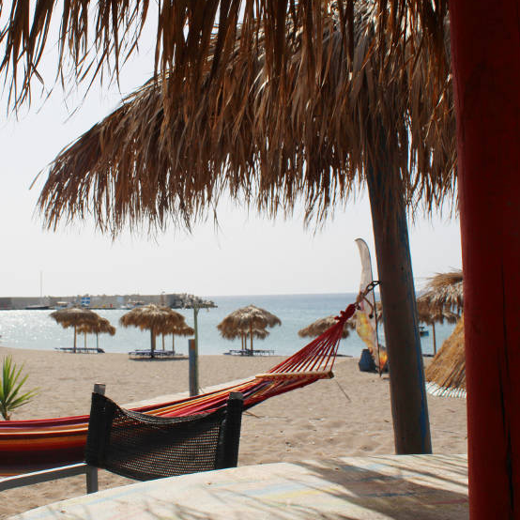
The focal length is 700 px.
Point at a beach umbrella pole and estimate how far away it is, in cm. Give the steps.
Pixel: (397, 303)
Opposite edges: (380, 137), (414, 452)
Size in the image = √((414 - 380)² + (452 - 137)²) = 317 px
Physical size ≈ 196.9 cm
Depth = focal length × physical size / size in the image = 700 × 196.9 / 317 = 434.8 cm
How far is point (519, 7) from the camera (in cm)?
186.9
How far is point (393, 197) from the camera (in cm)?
428.5
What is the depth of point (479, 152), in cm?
185.7
